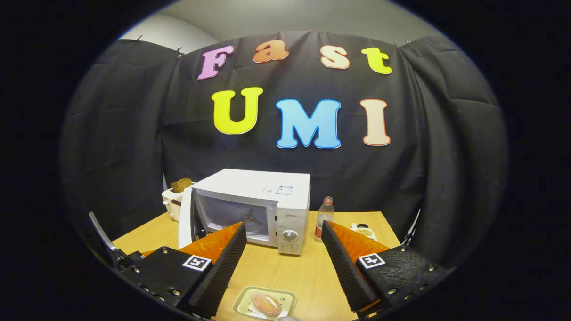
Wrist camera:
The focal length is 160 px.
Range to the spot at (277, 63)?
733mm
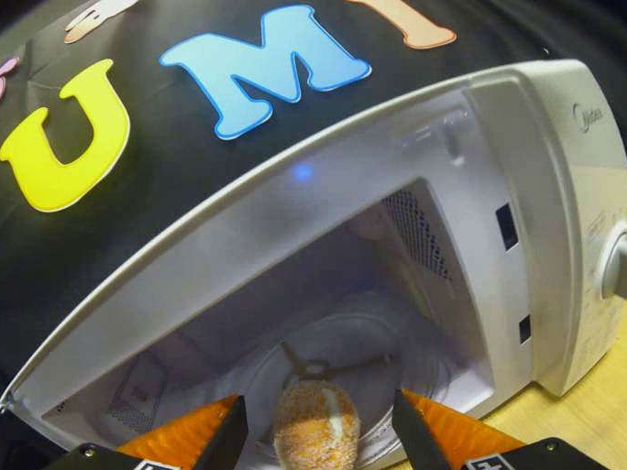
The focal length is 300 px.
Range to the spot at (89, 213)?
439mm
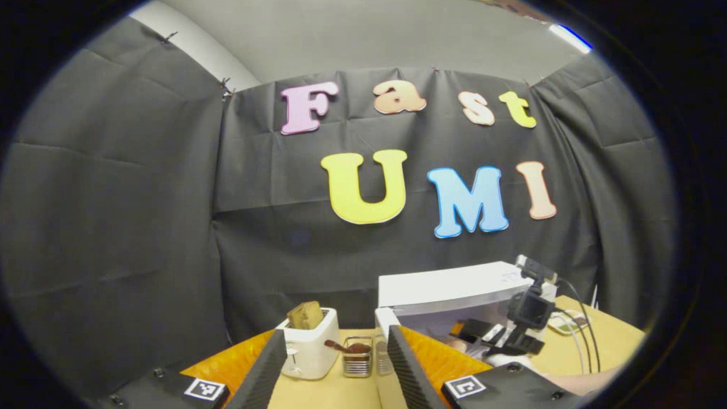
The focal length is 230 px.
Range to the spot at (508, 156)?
964mm
